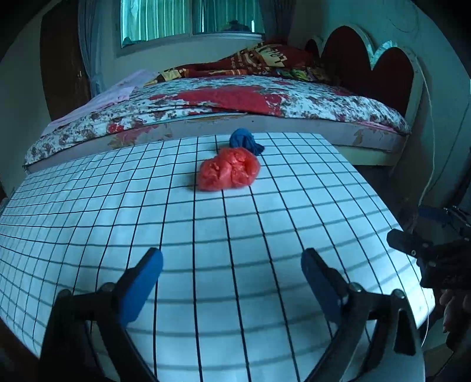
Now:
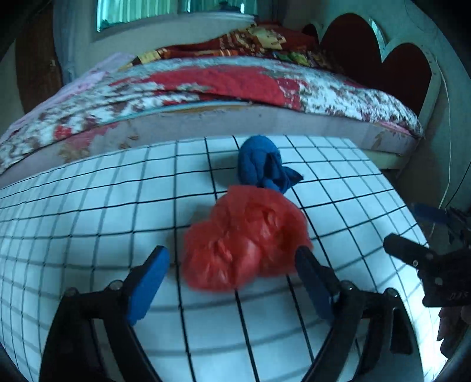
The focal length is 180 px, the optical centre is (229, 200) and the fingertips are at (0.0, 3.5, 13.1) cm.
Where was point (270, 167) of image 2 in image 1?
[245, 142]
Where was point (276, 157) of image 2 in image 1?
[248, 138]
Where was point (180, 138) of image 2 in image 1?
[199, 135]
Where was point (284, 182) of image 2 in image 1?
[253, 150]
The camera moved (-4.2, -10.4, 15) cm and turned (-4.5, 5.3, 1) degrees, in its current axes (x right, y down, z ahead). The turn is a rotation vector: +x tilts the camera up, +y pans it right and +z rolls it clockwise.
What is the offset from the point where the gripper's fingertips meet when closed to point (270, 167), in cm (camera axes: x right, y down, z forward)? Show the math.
Match in image 1: (245, 142)
Lens distortion: small
With the camera's turn undone = (245, 142) rotated by (4.5, -5.3, -1) degrees = (227, 126)
Shift in x = 227 - 270 = -43 px
Pixels from centre = 227 - 229 = -2 px
Depth = (focal length · move right - pixels from centre · move ahead) / shift = (180 · (-4.2) - (-2) · 15) / (-43) = (-756 - (-30)) / (-43) = -726 / (-43) = 16.9 cm
Right of the camera ≈ 4.0 cm
Down from the camera ≈ -3.2 cm
Offset = (right, down, depth) - fingertips = (4.0, -3.2, 16.9) - (0.0, 3.5, 13.1) = (4.0, -6.7, 3.8) cm
If I closed now, would that point be between the fingertips? no
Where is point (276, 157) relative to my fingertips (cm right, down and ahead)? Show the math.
Match in image 1: (248, 138)
Lens distortion: small
With the camera's turn undone = (248, 138) rotated by (4.5, -5.3, -1) degrees = (230, 122)
Shift in x = 230 - 276 = -46 px
Pixels from centre = 230 - 229 = 1 px
Depth = (focal length · move right - pixels from centre · move ahead) / shift = (180 · (-4.2) - 1 · 15) / (-46) = (-756 - 15) / (-46) = -771 / (-46) = 16.8 cm
Right of the camera ≈ 4.6 cm
Down from the camera ≈ -4.2 cm
Offset = (right, down, depth) - fingertips = (4.6, -4.2, 16.8) - (0.0, 3.5, 13.1) = (4.6, -7.7, 3.7) cm
If I closed now, would that point be between the fingertips? no
